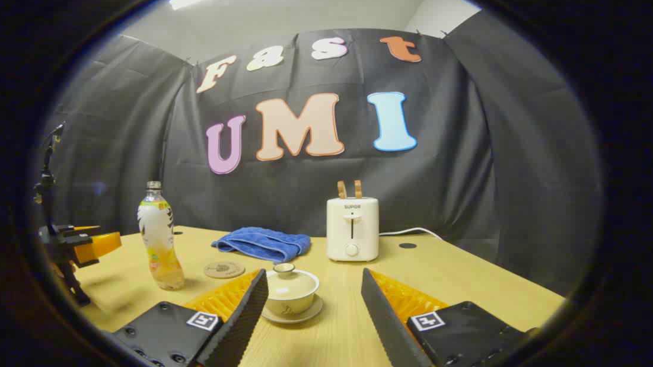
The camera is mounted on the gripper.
In this image, which is closer: the bottle at (159, 239) or the toaster at (352, 228)?
Answer: The bottle.
In this image, which is closer: the cloth at (263, 243) or the teacup at (292, 292)?
Answer: The teacup.
In this image, which is closer: the round coaster at (224, 269) or the spot at (164, 254)?
Answer: The spot at (164, 254).
In this image, which is closer: the spot at (462, 94) or the spot at (237, 78)?
Answer: The spot at (462, 94).
